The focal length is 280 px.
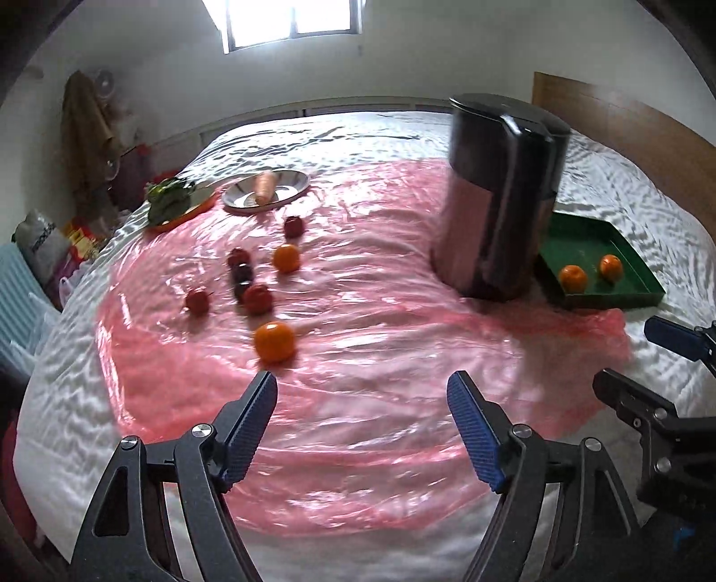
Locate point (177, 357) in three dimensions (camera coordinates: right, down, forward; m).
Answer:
(-0.195, 0.060, 0.244)

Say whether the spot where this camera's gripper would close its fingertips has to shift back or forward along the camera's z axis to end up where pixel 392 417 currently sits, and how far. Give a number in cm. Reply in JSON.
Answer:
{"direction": "forward", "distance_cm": 6.3}

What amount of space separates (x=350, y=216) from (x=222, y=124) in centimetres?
190.9

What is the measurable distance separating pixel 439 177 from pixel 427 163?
0.333 ft

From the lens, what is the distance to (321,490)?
15.3 cm

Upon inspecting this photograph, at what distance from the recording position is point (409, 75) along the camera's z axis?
1463 mm

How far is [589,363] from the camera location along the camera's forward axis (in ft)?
0.665

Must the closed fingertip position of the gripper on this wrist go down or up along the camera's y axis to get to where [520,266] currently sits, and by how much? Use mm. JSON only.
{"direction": "up", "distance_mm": 66}

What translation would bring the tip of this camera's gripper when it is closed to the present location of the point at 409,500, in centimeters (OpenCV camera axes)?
(3.3, 9.7, 1.5)

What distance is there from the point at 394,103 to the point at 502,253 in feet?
6.635

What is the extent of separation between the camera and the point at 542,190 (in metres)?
0.153

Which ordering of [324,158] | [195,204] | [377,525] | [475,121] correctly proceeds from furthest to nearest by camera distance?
[324,158] > [195,204] > [475,121] > [377,525]

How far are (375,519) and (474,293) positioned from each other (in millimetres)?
262

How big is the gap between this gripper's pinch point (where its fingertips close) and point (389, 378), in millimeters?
97

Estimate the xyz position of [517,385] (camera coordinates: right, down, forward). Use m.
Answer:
(0.138, 0.073, 0.202)

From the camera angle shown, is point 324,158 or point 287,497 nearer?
point 287,497

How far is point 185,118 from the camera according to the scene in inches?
55.30

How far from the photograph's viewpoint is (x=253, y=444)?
80mm

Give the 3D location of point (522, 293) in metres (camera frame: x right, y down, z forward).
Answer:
(0.215, -0.011, 0.315)

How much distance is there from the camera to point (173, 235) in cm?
40.7

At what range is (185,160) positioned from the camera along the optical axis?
164.9cm

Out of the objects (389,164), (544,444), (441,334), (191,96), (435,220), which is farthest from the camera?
(191,96)

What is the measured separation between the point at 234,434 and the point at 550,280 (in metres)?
0.378

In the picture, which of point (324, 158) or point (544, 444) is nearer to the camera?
point (544, 444)

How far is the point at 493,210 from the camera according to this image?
232mm

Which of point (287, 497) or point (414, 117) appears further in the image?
point (414, 117)

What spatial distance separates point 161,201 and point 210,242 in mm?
233
